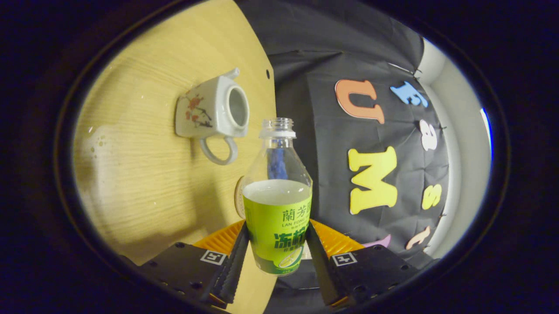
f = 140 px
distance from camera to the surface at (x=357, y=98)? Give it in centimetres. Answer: 65 centimetres
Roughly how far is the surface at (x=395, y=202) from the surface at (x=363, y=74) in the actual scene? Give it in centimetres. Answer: 95 centimetres
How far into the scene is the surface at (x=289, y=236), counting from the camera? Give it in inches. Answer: 4 inches
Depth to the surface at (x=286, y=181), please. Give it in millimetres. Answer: 103 millimetres
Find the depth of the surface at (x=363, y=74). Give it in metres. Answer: 0.64 metres
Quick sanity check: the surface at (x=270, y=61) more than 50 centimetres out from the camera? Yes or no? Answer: Yes
